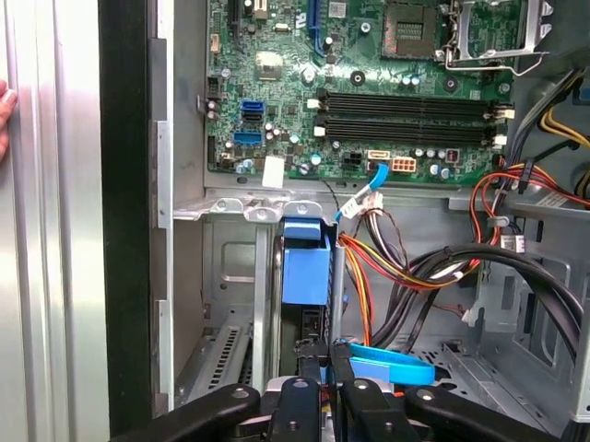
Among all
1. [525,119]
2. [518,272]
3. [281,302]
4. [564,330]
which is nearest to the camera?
[281,302]

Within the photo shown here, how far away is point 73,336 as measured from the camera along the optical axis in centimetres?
33.9

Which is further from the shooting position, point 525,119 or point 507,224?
point 525,119

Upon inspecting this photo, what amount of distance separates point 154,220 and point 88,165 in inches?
8.37

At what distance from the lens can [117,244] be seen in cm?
15.0

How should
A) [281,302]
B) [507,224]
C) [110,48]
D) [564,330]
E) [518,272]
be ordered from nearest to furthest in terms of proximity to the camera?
[110,48], [281,302], [564,330], [518,272], [507,224]

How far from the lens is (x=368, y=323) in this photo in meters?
0.26

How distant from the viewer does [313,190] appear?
1.016ft

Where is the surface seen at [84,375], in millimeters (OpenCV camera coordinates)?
(-201, 143, 345)

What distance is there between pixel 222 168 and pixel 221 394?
221 millimetres

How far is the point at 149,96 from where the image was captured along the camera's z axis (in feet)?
0.48

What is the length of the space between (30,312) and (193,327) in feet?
0.57

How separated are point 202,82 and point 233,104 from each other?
0.03 metres

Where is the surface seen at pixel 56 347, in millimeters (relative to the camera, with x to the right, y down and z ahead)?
(-225, 115, 340)

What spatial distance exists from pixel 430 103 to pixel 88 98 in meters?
0.29

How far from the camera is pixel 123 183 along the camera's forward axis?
0.481 feet

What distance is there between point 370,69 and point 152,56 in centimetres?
19.8

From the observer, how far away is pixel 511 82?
293mm

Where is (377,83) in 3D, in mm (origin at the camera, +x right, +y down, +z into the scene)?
(67, -115, 294)

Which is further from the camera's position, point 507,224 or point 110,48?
point 507,224

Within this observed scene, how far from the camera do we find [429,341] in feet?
1.10

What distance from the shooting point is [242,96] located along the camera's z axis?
0.29 m
